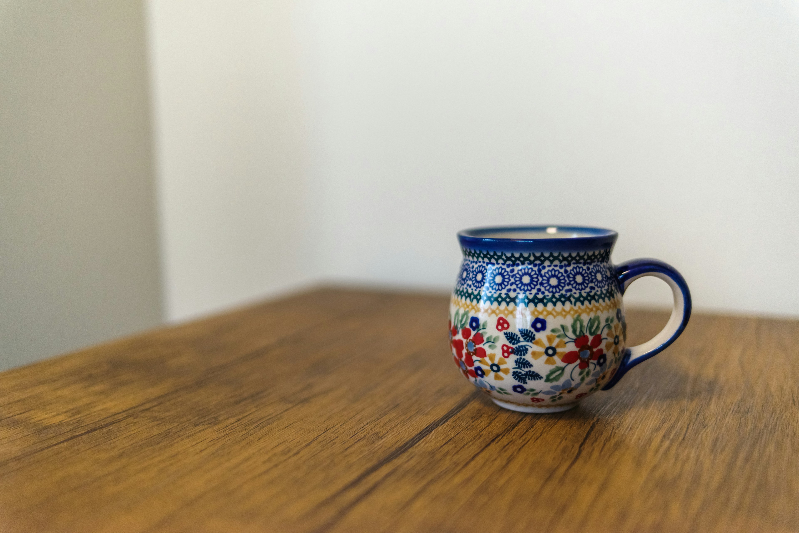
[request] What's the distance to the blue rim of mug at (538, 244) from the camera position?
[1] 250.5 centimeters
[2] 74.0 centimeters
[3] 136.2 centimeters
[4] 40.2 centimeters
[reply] [4]
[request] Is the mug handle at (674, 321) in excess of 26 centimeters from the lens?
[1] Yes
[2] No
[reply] [1]
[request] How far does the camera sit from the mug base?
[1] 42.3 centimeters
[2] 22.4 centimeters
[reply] [1]
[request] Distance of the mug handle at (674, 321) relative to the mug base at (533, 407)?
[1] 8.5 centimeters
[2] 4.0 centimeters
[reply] [1]
